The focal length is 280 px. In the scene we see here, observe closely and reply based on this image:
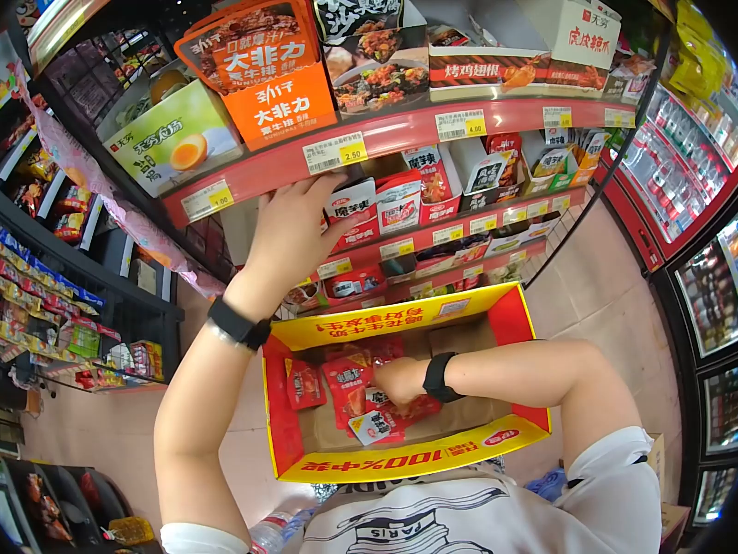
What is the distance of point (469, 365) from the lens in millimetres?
289

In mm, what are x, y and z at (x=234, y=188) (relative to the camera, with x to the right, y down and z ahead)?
(-140, -93, 262)

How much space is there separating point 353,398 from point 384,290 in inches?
11.58

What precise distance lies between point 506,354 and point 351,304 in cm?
45.8

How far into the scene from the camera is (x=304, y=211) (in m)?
0.244

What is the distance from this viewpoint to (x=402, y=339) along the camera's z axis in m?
0.520

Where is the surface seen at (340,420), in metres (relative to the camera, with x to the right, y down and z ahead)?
(-0.049, 0.257, 0.461)

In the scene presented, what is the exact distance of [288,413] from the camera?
0.331 metres

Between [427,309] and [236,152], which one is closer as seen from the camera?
[236,152]

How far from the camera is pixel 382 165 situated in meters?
0.539

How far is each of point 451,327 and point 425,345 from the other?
63mm

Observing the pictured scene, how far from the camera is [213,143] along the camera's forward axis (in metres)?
0.220

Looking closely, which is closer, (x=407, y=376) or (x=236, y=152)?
(x=236, y=152)

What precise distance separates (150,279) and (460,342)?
1.387m

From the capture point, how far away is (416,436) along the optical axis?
17.53 inches

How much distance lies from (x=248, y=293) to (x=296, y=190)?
0.109 meters

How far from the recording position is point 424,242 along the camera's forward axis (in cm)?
49.6

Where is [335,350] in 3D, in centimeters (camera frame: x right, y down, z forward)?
(-6.1, 13.4, 50.5)

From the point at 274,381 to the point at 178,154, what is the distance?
286 mm

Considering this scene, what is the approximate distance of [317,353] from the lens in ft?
1.628
